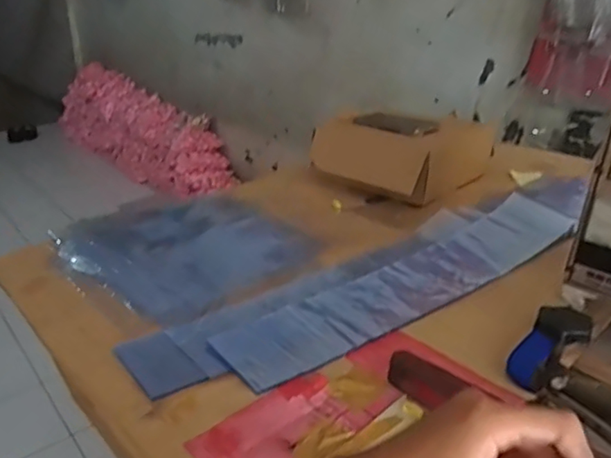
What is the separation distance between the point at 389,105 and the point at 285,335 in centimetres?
177.6

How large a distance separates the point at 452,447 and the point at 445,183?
80.1 centimetres

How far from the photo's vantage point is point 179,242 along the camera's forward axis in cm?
84.2

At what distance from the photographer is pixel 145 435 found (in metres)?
0.492

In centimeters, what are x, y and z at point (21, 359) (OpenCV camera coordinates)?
(-101.9, 47.0, 179.3)

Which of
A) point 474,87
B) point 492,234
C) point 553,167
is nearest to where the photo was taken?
point 492,234

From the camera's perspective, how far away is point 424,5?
1.956 meters

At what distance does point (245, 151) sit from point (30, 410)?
5.782 ft

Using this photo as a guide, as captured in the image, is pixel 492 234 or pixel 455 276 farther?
pixel 492 234

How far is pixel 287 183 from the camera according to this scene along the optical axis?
45.47 inches

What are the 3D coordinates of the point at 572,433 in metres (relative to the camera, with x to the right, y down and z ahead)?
(0.141, 0.111, 0.312)

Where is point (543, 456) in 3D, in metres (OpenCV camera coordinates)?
(0.131, 0.129, 0.322)

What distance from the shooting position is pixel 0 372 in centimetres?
173.8

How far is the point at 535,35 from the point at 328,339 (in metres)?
1.413

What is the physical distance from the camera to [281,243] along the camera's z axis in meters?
0.874

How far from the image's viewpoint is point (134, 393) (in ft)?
1.740

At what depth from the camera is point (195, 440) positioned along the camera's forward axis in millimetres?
492

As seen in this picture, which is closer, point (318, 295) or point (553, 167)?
point (318, 295)

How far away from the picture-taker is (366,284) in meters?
0.732

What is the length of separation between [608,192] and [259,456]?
1.419 feet

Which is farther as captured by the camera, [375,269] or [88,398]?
[375,269]

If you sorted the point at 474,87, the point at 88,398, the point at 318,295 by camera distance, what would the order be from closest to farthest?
the point at 88,398 → the point at 318,295 → the point at 474,87
